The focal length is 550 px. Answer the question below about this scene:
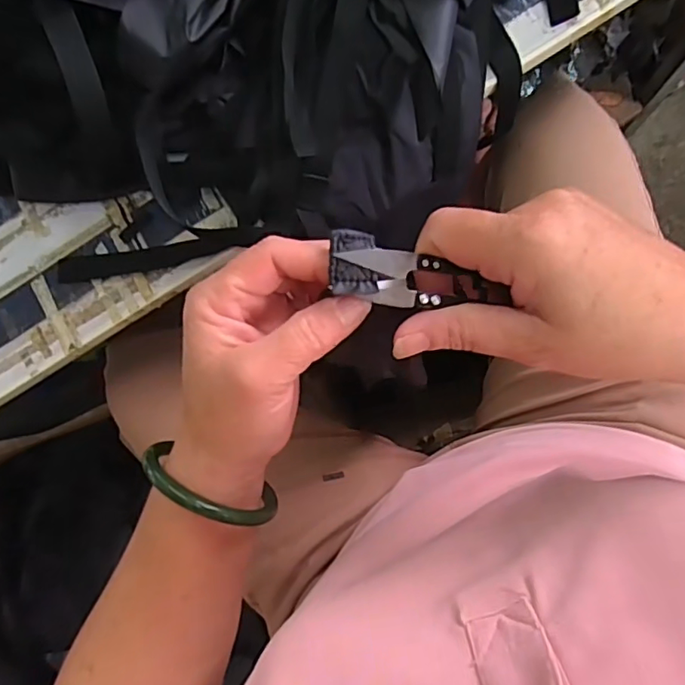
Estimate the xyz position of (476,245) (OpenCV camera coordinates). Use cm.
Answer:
(5.2, -3.8, 21.4)

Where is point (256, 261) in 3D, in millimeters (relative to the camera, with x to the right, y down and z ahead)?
(-36, -35, 235)

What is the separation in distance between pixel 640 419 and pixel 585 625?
0.29m

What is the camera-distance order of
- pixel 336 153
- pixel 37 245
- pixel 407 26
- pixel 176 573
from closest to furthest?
pixel 176 573
pixel 407 26
pixel 336 153
pixel 37 245

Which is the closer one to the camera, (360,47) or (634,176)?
(360,47)

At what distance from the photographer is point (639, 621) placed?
189 mm

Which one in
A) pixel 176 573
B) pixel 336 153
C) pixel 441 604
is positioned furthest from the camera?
pixel 336 153

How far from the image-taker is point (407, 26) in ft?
1.26

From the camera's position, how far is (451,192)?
0.46 metres

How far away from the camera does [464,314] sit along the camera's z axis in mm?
225

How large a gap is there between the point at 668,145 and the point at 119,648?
52.65 inches

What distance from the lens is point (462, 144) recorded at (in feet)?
1.44

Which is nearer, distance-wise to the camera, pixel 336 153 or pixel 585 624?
pixel 585 624

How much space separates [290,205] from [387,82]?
115 millimetres

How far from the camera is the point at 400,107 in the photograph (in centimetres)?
41.2

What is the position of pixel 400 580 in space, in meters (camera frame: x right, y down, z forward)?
(0.027, 0.110, 0.256)

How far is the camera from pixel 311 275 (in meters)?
0.23

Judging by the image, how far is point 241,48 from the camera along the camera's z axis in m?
0.41

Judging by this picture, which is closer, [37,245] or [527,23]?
[527,23]

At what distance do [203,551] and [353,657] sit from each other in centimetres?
8.8

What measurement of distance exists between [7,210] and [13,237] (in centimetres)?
2.5

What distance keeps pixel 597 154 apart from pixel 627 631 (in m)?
0.43

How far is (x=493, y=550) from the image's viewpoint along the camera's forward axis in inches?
9.84
